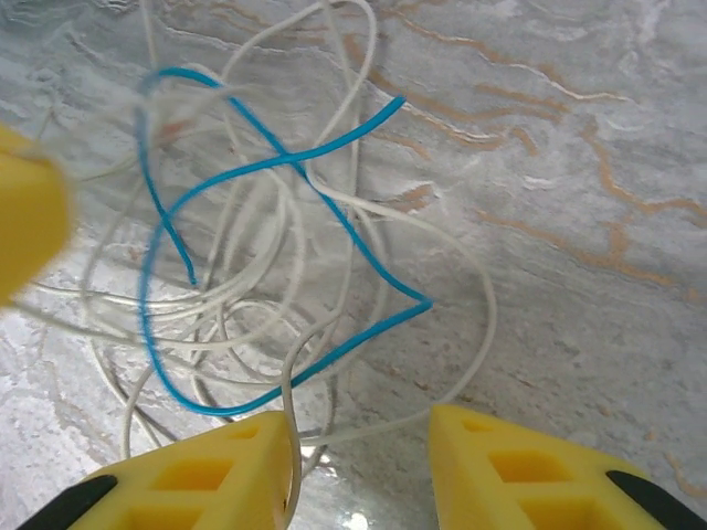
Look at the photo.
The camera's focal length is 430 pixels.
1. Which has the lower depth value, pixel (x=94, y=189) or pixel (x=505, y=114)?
Pixel (x=505, y=114)
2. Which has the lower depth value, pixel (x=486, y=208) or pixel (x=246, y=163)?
Pixel (x=486, y=208)
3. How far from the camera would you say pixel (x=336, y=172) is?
Approx. 11.7 centimeters
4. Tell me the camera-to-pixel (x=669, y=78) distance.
Approx. 9.3 centimeters
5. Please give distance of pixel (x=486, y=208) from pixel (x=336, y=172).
Approx. 4.0 centimeters
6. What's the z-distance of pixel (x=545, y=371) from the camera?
Approx. 9.7 centimeters
